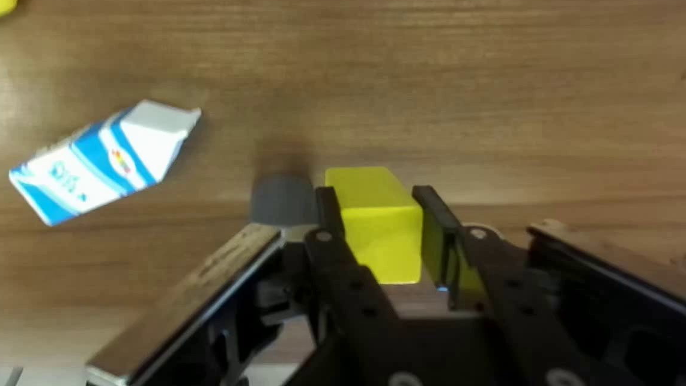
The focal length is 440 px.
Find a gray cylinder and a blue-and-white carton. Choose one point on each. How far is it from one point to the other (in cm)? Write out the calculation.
Gray cylinder: at (283, 201), depth ~ 25.9 cm
Blue-and-white carton: at (104, 160), depth ~ 23.6 cm
Offset across the image ~ 9.8 cm
Depth offset = 25.9 - 23.6 = 2.3 cm
Straight-line distance = sqrt(offset across the image**2 + depth offset**2) = sqrt(9.8**2 + 2.3**2) = 10.1 cm
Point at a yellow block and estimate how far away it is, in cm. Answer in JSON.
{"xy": [382, 242], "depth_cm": 15.0}
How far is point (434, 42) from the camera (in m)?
0.245
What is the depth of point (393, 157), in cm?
27.9
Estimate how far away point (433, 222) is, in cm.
14.6
